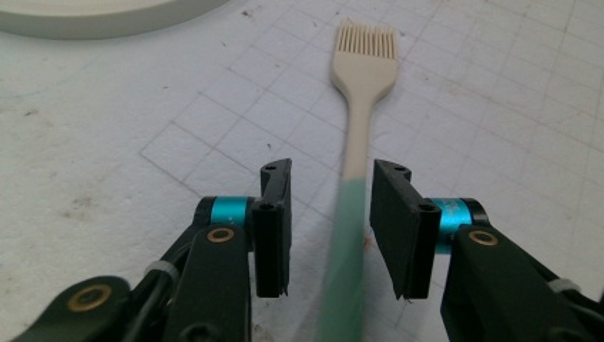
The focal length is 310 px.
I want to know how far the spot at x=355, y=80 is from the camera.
14.5 centimetres
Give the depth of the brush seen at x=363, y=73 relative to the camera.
14.8 centimetres
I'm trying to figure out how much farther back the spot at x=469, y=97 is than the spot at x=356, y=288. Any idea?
4.7 centimetres
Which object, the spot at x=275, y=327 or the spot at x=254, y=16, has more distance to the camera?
the spot at x=254, y=16
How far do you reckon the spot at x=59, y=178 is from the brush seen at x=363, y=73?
13.8 centimetres
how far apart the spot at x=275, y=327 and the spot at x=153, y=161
8.0 centimetres
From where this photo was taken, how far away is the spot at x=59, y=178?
12.1 centimetres
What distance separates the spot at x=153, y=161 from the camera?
12.7 centimetres
